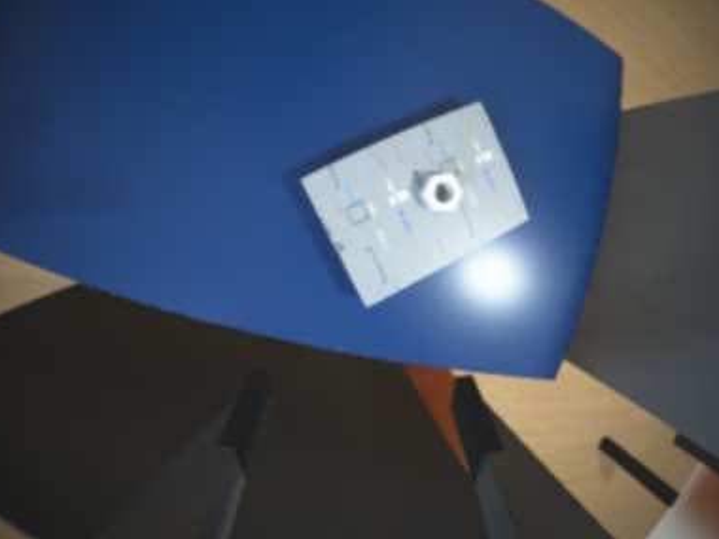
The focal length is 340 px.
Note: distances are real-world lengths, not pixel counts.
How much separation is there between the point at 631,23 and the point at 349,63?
6.710 feet

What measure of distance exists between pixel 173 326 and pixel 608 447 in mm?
2316

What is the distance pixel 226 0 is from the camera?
33.5 centimetres

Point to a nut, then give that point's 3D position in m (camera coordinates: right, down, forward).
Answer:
(449, 188), at (0.102, -0.093, 0.374)

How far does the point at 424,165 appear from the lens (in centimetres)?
37.5

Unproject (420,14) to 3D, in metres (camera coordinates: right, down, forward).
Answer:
(0.080, -0.347, 0.372)

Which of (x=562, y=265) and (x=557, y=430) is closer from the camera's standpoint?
(x=562, y=265)

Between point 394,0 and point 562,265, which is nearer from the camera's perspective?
point 394,0

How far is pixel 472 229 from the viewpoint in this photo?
0.40 meters

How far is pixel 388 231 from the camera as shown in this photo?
0.38 metres

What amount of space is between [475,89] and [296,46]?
0.793ft

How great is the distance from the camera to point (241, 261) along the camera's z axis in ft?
1.31

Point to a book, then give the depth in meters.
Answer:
(396, 212), 0.380 meters

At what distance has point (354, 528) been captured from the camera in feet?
1.46

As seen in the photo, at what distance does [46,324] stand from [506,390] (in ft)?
5.63

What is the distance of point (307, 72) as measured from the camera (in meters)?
0.37

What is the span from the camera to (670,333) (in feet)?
1.40

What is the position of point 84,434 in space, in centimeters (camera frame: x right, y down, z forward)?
(-49.7, 29.3, 42.8)

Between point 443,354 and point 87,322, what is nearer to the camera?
point 443,354
